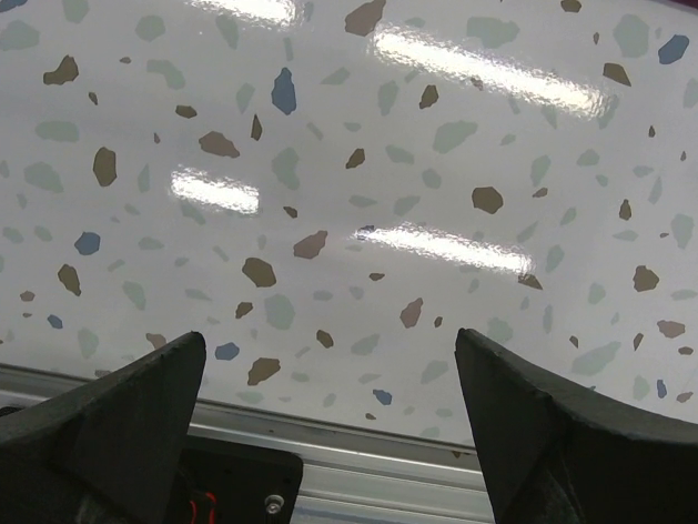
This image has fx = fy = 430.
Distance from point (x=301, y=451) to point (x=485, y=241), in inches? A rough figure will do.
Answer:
7
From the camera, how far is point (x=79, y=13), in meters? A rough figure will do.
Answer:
0.20
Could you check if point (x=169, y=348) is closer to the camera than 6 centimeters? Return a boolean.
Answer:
false
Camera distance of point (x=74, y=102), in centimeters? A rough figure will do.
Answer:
22
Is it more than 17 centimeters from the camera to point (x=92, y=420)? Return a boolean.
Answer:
false
